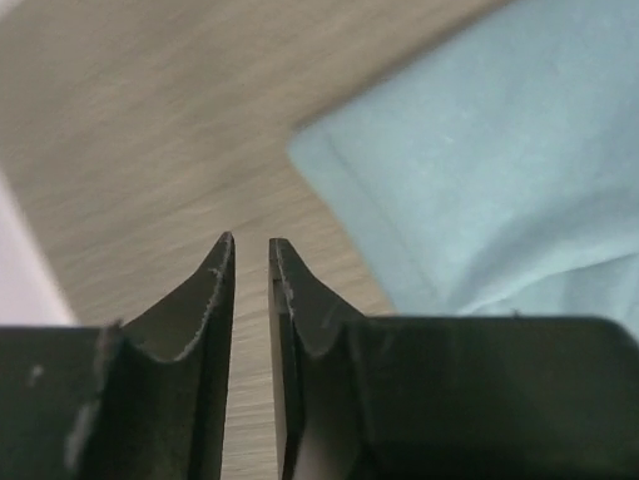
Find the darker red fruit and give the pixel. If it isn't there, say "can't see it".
can't see it
